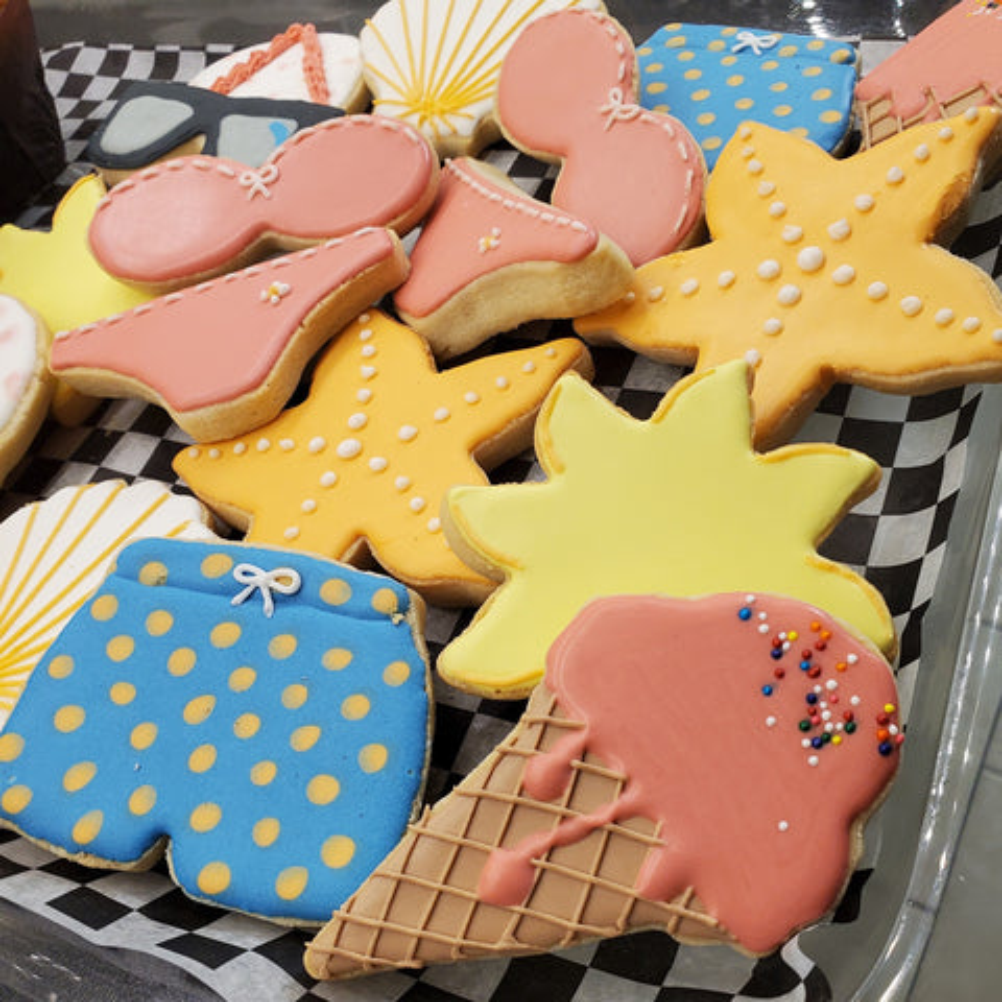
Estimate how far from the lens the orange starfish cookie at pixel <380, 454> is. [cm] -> The z-distance from the camera to the orange starfish cookie at pixel <380, 454> is 37.4 cm.
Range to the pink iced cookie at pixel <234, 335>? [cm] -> The pink iced cookie at pixel <234, 335> has a depth from the camera of 39.1 cm.
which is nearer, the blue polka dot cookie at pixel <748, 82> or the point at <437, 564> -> Between the blue polka dot cookie at pixel <748, 82> and the point at <437, 564>, the lens is nearest to the point at <437, 564>.
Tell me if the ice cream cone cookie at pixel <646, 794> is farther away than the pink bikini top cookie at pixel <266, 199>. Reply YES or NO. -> NO.
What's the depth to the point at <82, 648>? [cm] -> The range from the camera to the point at <82, 648> is 35.8 cm.
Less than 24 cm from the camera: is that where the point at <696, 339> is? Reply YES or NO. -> NO.
